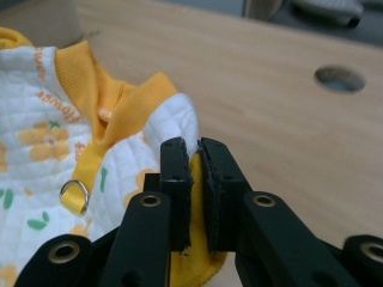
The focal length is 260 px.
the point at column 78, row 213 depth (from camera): 6.1 inches
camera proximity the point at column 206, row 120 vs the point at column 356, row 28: The point at column 206, row 120
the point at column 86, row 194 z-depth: 6.1 inches
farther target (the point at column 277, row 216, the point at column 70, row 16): The point at column 70, row 16
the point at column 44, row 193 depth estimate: 6.5 inches
